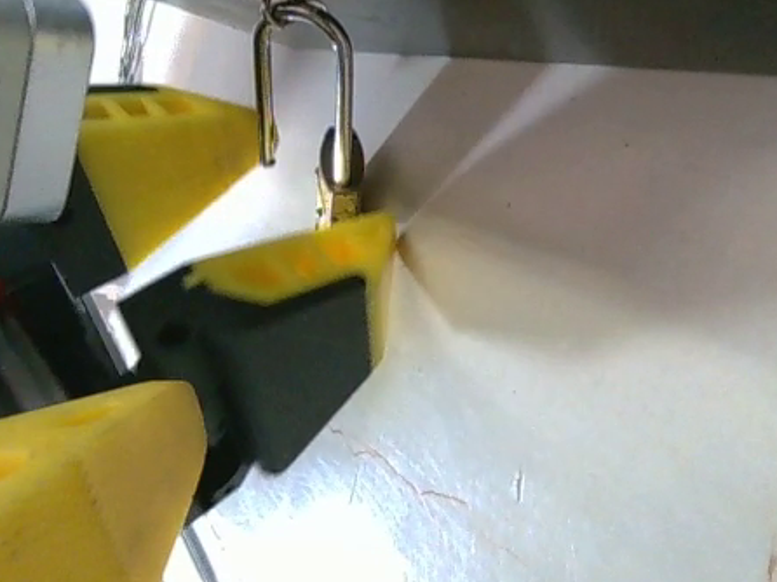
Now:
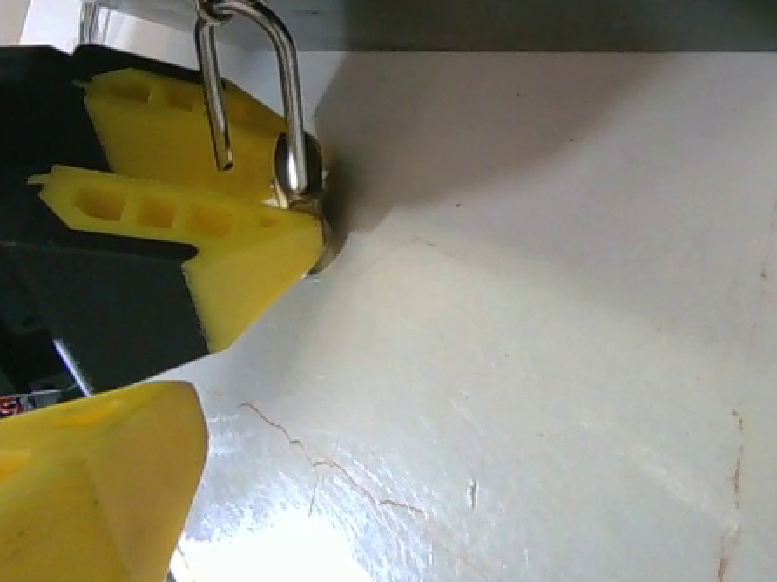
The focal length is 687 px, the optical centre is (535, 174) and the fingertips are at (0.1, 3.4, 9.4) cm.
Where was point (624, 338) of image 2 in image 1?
[677, 341]
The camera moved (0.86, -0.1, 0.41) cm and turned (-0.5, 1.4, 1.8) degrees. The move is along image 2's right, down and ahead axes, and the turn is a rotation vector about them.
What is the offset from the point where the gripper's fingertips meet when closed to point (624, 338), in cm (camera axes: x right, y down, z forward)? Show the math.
Match in image 1: (677, 341)
Lens distortion: small
With the camera's turn undone = (677, 341) rotated by (0.5, -1.4, -1.8) degrees = (664, 330)
Shift in x = 664 - 624 = 40 px
Pixels from centre = 664 - 535 = 129 px
Depth = (focal length · move right - pixels from centre · move ahead) / shift = (687 · 0.86 - 129 · 0.41) / 40 = (590.82 - 52.89) / 40 = 537.93 / 40 = 13.4 cm
Right of the camera = (x - centre x) · depth / focal length = (624 - 535) · 13.4 / 687 = 1.7 cm
Down from the camera = (y - centre y) · depth / focal length = (338 - 174) · 13.4 / 687 = 3.2 cm
From the fingertips = (right, down, depth) - fingertips = (1.7, 3.2, 13.4) - (0.1, 3.4, 9.4) = (1.6, -0.2, 4.0) cm
If I closed now, would that point be between the fingertips? no
